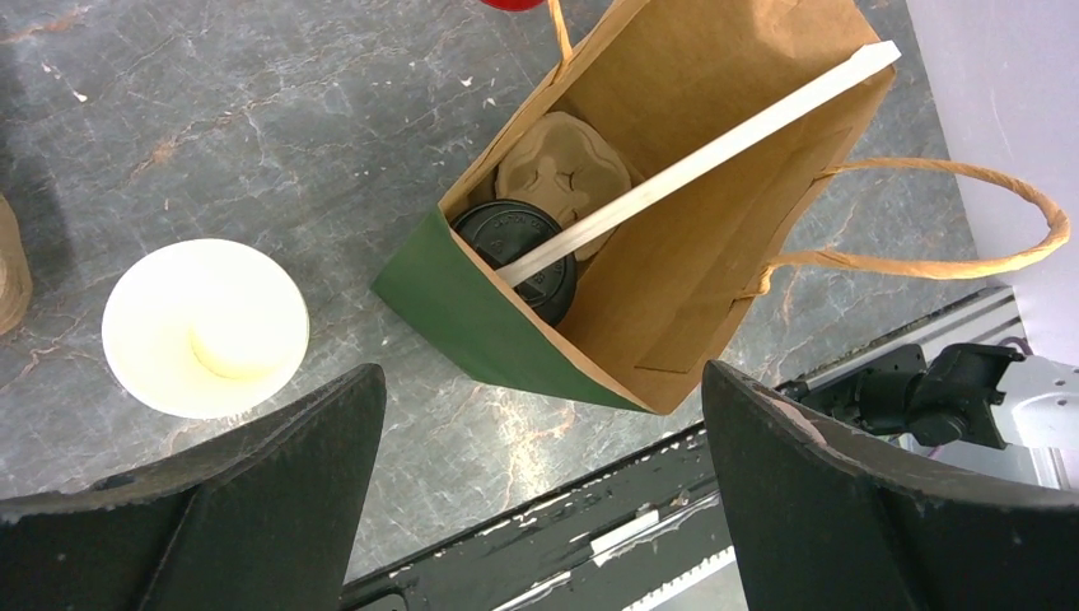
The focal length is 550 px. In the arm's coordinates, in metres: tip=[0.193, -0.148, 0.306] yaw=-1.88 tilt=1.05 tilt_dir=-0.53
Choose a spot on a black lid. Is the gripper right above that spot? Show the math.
Black lid: at (504, 228)
Going straight down, the gripper lands at: (407, 378)
Error right in the picture ≈ 0.038 m
Error up in the picture ≈ 0.087 m
Picture right, in the arm's axes = (cos(yaw), sin(yaw)) = (cos(-1.88), sin(-1.88)) = (-0.304, -0.953)
Picture up, in the arm's axes = (-sin(yaw), cos(yaw)) = (0.953, -0.304)
Move = error right · picture right + error up · picture up = 0.038 · (-0.304, -0.953) + 0.087 · (0.953, -0.304) = (0.071, -0.063) m
Target = tip + move = (0.193, -0.148) + (0.071, -0.063) = (0.264, -0.211) m
Length of the move = √(0.071² + (-0.063)²) = 0.095 m
Lined up (within 0.02 m)? 0.095 ≥ 0.02, so no
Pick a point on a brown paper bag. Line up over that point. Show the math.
Brown paper bag: at (683, 64)
Going straight down, the gripper lands at: (407, 378)
Error right in the picture ≈ 0.147 m
Error up in the picture ≈ 0.197 m
Picture right, in the arm's axes = (cos(yaw), sin(yaw)) = (cos(-1.88), sin(-1.88)) = (-0.304, -0.953)
Picture up, in the arm's axes = (-sin(yaw), cos(yaw)) = (0.953, -0.304)
Move = error right · picture right + error up · picture up = 0.147 · (-0.304, -0.953) + 0.197 · (0.953, -0.304) = (0.143, -0.200) m
Target = tip + move = (0.193, -0.148) + (0.143, -0.200) = (0.336, -0.348) m
Length of the move = √(0.143² + (-0.200)²) = 0.246 m
Lined up to begin with (within 0.02 m)? 0.246 ≥ 0.02, so no
